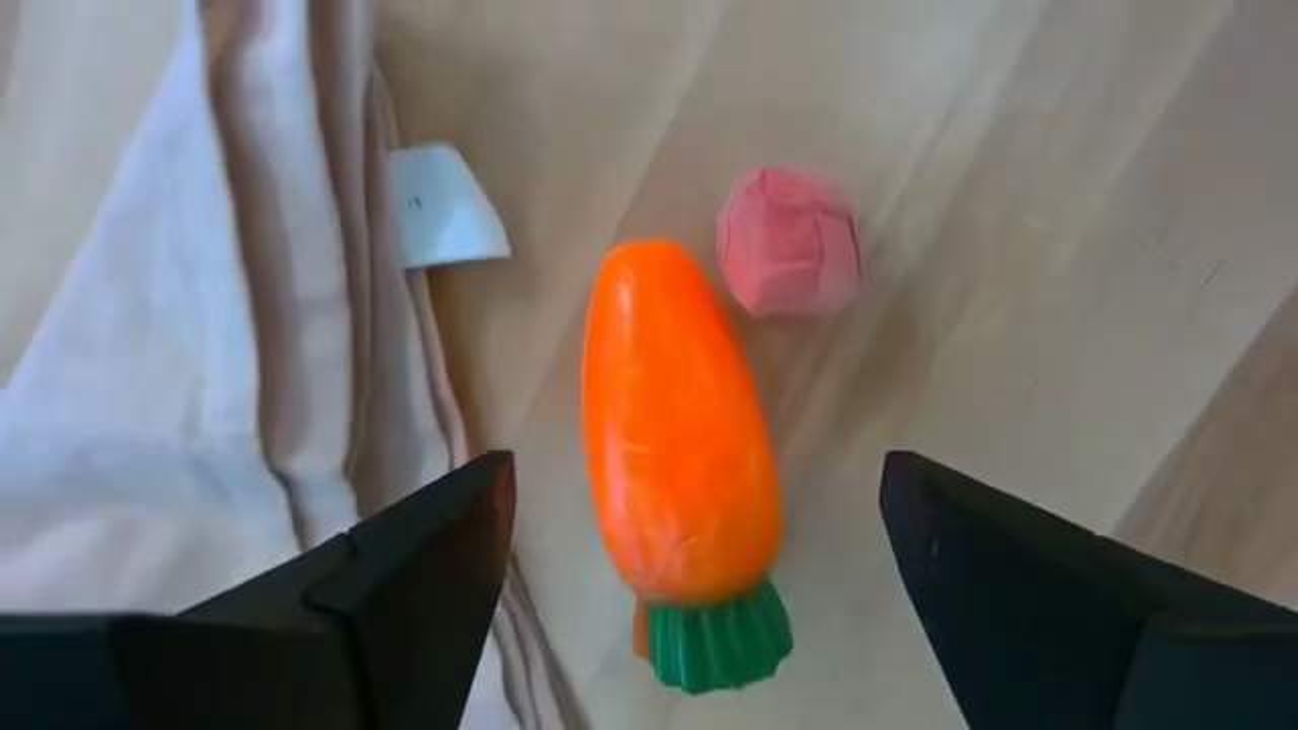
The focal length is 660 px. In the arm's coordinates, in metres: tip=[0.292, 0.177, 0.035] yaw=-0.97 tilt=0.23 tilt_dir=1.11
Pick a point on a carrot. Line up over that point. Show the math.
Carrot: pixel (674, 426)
Going straight down, the gripper lands at: (717, 463)
Offset right in the image ≈ -0.008 m
Offset up in the image ≈ 0.006 m
Image right, in the arm's axes = (cos(yaw), sin(yaw)) = (cos(-0.97), sin(-0.97)) = (0.565, -0.825)
Image up, in the arm's axes = (-sin(yaw), cos(yaw)) = (0.825, 0.565)
Move = offset right · image right + offset up · image up = -0.008 · (0.565, -0.825) + 0.006 · (0.825, 0.565) = (0.000, 0.010) m
Target = tip + move = (0.292, 0.177) + (0.000, 0.010) = (0.292, 0.187) m
Length of the move = √(0.000² + 0.010²) = 0.010 m
Lined up before the move (within 0.02 m)? 0.010 < 0.02, so yes
